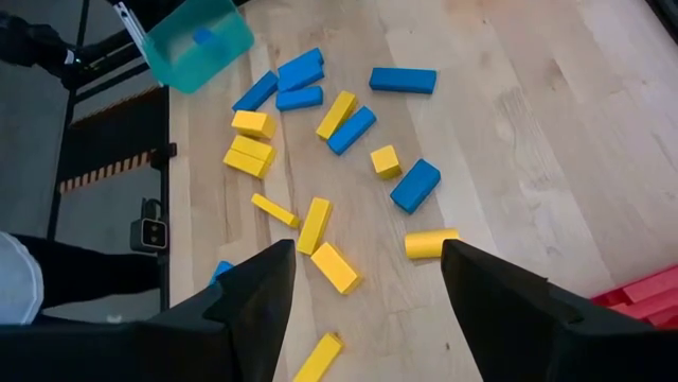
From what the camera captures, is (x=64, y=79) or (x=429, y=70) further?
(x=64, y=79)

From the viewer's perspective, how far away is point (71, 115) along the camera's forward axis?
2283mm

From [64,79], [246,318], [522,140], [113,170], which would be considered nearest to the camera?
[246,318]

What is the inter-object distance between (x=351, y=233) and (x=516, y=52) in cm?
32.2

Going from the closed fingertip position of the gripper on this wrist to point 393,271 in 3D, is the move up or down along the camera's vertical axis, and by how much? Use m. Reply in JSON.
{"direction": "down", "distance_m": 0.077}

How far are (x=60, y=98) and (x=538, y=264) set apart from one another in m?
3.065

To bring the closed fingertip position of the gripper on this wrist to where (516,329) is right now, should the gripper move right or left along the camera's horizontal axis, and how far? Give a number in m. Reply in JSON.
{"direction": "right", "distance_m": 0.026}

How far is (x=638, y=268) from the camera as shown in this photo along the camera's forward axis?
0.337m

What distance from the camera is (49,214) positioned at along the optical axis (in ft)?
6.717

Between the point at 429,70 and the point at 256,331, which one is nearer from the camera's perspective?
the point at 256,331

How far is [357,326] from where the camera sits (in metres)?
0.414

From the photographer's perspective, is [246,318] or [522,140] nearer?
[246,318]

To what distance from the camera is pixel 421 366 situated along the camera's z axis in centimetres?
37.9

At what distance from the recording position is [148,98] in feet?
6.746

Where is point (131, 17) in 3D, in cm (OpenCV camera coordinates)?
(-38.5, -32.4, 62.7)

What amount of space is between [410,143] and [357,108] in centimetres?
10.0

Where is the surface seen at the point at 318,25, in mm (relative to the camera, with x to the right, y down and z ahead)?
(-37, -283, 579)

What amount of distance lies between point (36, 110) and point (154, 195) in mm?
2695

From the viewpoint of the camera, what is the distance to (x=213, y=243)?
521 millimetres

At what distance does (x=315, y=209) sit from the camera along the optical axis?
46.3 cm

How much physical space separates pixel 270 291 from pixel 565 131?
1.428 ft

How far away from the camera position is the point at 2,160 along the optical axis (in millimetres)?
2399

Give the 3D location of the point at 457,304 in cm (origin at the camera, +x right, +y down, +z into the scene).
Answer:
(3.3, 3.1, 9.6)

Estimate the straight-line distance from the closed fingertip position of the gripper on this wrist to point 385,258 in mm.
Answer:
327

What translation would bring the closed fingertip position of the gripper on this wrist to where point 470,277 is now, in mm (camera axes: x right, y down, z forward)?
(23, 3, -21)

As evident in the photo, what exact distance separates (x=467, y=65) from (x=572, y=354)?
47.5 cm

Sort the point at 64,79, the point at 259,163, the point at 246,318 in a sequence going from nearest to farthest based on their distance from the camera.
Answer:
the point at 246,318 → the point at 259,163 → the point at 64,79
